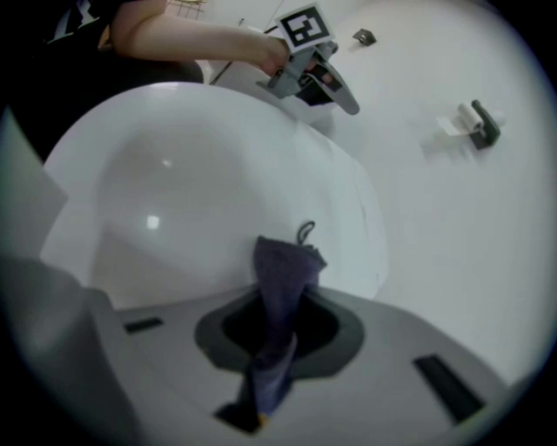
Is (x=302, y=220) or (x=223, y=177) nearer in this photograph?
(x=223, y=177)

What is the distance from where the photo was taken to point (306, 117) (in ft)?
1.862

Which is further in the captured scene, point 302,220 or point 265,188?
point 302,220

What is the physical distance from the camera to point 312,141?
9.05 inches

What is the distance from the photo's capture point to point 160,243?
0.078 m

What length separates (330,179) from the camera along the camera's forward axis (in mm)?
236

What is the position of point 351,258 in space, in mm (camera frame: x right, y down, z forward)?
(133, 68, 225)

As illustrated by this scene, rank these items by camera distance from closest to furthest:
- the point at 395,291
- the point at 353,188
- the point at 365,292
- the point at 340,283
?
1. the point at 340,283
2. the point at 365,292
3. the point at 353,188
4. the point at 395,291

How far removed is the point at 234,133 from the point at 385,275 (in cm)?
52.4

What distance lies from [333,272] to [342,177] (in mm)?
206

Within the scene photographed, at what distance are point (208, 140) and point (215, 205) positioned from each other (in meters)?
0.069

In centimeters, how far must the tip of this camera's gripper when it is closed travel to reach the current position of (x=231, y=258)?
4.2

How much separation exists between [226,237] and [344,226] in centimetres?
20.5

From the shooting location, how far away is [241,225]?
0.396ft

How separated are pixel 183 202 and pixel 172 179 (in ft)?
0.076

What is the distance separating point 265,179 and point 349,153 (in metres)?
0.712

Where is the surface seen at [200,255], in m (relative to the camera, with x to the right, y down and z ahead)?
(-0.064, 0.027, 0.095)

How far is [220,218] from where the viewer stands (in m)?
0.110

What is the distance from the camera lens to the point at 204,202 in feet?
0.339

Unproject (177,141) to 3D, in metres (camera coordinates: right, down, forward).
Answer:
(-0.096, -0.075, 0.093)

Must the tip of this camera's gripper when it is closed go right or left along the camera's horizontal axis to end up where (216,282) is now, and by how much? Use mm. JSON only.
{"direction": "left", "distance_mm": 47}

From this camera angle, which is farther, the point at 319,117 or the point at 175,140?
the point at 319,117

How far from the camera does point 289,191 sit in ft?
0.540

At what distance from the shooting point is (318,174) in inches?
8.38

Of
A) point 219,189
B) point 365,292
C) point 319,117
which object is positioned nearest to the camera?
point 219,189

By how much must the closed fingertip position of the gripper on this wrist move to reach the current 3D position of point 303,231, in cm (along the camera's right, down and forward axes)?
(3.6, -4.1, 5.8)

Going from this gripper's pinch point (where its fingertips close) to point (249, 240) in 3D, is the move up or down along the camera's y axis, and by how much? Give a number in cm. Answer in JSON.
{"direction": "up", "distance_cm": 3.5}
